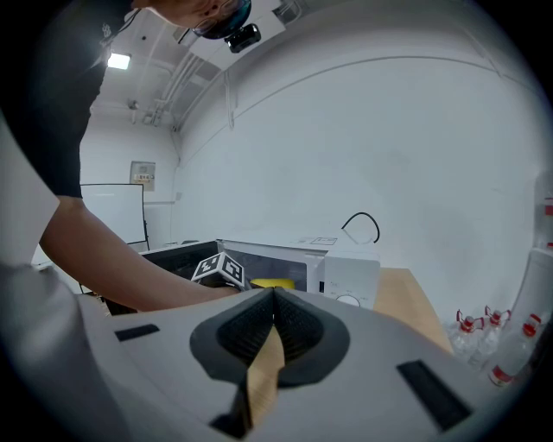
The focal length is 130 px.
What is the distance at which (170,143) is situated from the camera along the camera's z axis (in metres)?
1.799

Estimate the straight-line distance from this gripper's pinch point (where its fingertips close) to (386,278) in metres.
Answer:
0.620

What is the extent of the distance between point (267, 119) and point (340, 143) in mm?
609

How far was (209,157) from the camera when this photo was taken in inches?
52.27

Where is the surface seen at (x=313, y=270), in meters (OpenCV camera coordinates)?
(0.065, 0.087, 0.217)

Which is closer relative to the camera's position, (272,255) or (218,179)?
(272,255)

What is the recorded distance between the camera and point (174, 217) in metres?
1.940

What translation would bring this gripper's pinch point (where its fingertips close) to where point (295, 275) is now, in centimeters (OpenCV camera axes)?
(8.1, 16.4, 38.8)

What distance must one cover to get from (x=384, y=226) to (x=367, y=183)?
0.233m

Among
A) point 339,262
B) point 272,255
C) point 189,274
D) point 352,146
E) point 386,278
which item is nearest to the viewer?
point 339,262

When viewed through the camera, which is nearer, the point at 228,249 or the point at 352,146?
the point at 228,249

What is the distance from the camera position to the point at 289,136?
781 millimetres

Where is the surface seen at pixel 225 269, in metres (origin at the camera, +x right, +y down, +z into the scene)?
(-0.093, 0.088, 0.220)

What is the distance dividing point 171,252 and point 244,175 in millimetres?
878

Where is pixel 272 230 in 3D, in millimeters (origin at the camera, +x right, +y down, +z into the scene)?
(-27, 67, 905)

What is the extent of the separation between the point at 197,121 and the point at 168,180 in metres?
1.116

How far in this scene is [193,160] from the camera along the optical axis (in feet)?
5.150

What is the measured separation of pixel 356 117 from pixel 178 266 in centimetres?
102.0

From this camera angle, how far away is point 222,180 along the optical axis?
1191mm

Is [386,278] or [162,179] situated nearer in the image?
[386,278]

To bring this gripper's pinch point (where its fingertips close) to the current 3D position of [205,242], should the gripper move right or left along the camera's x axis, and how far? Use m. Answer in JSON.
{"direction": "left", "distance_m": 0.194}

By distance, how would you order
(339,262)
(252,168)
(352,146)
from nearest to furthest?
(339,262) → (352,146) → (252,168)

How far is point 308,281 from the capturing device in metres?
0.223

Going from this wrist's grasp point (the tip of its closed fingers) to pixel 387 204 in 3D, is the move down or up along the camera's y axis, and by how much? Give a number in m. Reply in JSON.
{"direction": "up", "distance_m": 0.138}

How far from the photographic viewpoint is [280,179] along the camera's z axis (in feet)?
2.760

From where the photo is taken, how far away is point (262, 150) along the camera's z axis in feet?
2.977

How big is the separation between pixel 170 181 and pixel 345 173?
2.592 meters
